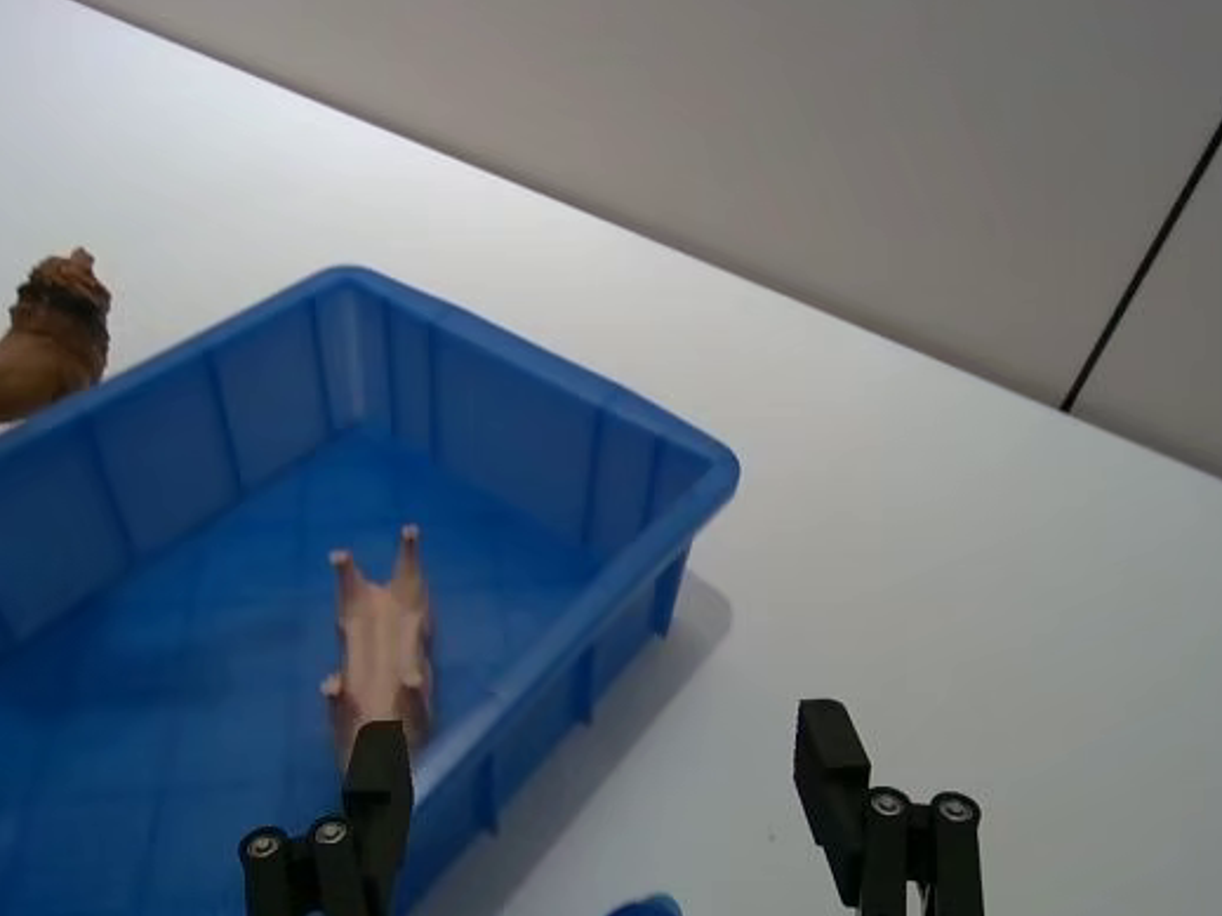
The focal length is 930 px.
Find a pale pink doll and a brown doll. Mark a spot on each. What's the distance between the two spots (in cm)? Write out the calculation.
Pale pink doll: pixel (384, 648), depth ≈ 27.5 cm
Brown doll: pixel (17, 363), depth ≈ 33.5 cm
Difference across the image ≈ 17.4 cm
Depth difference = 33.5 − 27.5 = 6.0 cm
Distance = √(difference across the image² + depth difference²) = √(17.4² + 6.0²) = 18.4 cm
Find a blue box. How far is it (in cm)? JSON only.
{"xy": [158, 443], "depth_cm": 30.9}
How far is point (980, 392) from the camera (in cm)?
45.3
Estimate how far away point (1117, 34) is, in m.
0.367
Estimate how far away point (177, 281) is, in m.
0.473
